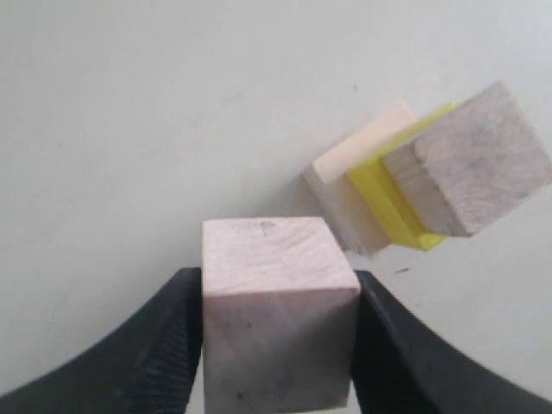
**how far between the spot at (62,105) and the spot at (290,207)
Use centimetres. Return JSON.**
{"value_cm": 21}

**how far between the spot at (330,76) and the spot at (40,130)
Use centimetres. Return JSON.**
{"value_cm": 26}

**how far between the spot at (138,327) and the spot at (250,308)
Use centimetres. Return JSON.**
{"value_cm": 2}

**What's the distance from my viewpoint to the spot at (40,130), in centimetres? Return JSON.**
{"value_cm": 37}

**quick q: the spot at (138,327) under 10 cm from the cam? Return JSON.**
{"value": true}

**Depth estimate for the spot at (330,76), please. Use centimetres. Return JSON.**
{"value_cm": 38}

